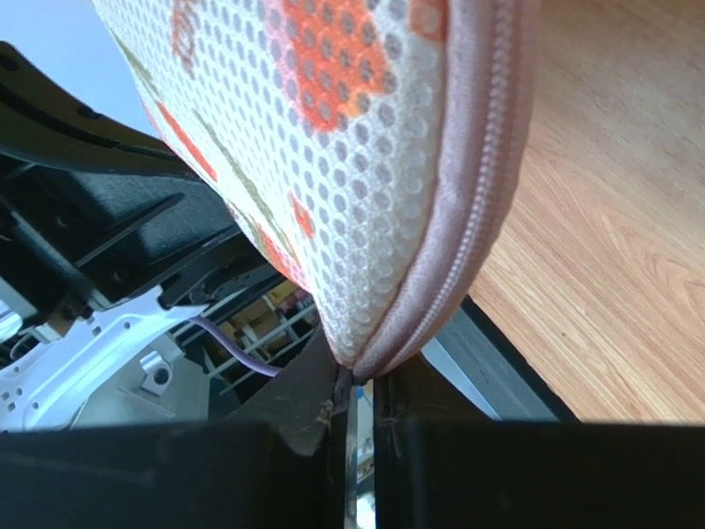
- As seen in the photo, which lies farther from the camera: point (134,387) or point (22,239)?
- point (134,387)
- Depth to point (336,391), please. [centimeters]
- 8.9 cm
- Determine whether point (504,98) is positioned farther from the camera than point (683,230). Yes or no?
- no
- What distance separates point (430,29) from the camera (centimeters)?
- 6.8 cm
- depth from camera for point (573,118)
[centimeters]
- 14.5 cm
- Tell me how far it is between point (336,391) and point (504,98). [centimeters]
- 4.7 cm
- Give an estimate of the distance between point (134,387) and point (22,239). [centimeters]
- 35.2 cm
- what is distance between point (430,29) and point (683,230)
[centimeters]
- 9.5 cm
